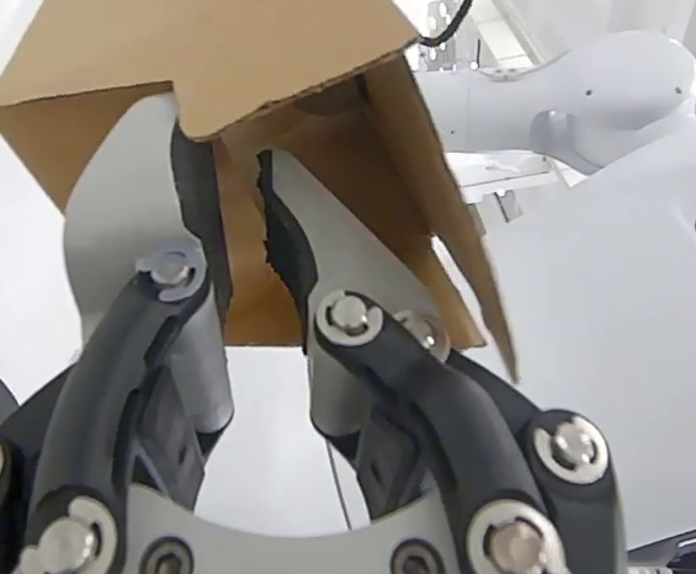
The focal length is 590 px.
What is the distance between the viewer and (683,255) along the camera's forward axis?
1.229 ft

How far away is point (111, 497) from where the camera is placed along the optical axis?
0.221ft

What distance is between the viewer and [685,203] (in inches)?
15.15

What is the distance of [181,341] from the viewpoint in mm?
88

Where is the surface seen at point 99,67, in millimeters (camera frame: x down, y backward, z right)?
(-47, -118, -54)

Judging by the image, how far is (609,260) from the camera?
15.64 inches

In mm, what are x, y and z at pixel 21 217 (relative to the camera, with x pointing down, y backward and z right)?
(-186, -1616, -942)

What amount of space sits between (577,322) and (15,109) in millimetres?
352

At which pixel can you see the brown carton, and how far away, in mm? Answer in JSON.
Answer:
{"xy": [224, 10], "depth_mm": 122}

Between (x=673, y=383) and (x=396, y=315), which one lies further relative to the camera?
(x=673, y=383)

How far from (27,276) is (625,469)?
167.2cm

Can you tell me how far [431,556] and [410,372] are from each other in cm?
2.2

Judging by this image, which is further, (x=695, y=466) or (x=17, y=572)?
(x=695, y=466)

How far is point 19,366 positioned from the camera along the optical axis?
157.1cm

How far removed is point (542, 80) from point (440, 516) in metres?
0.564

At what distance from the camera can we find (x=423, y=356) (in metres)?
0.085

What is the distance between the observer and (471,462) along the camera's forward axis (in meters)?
0.073
